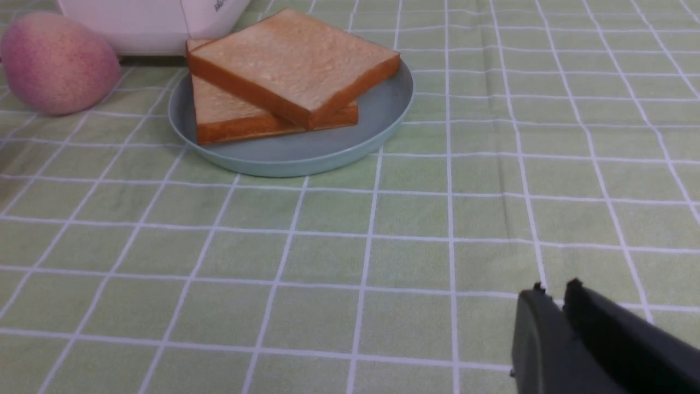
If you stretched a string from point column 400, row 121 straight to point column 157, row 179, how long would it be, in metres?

0.172

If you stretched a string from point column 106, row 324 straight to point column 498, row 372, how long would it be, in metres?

0.198

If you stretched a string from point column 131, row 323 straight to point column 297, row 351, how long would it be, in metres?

0.091

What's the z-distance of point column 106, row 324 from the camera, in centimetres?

25.9

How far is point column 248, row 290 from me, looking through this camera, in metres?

0.269

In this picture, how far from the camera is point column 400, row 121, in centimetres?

34.7

